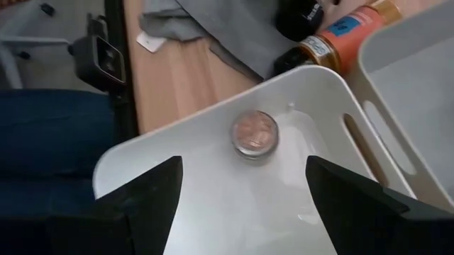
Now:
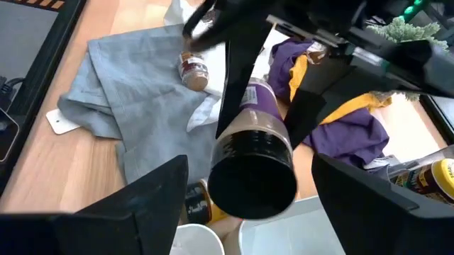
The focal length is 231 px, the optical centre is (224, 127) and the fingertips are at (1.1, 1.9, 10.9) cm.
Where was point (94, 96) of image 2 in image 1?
[165, 2]
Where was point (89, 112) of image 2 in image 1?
[167, 21]
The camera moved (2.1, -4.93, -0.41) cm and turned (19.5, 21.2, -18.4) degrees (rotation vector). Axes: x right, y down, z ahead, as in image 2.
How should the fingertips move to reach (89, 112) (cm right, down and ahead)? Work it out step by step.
In image 1: (167, 21)
Lens distortion: small
With the camera's turn undone = (167, 21) rotated by (-19.5, -21.2, 18.4) degrees = (104, 71)
Parallax in y = 71 − 112 = -41 px
Pixels from centre = 71 − 127 = -56 px
Depth = (focal length × move down − pixels from centre × move ahead) / parallax = (231 × (-4.93) − (-56) × (-0.41)) / (-41) = (-1138.83 − 22.96) / (-41) = -1161.79 / (-41) = 28.3 cm
Right of the camera ≈ -16.8 cm
Down from the camera ≈ -1.8 cm
From the fingertips = (right, down, depth) − fingertips = (-16.8, -1.8, 28.3) − (1.1, 1.9, 10.9) = (-17.9, -3.7, 17.4) cm
Is that point where the fingertips would close? no
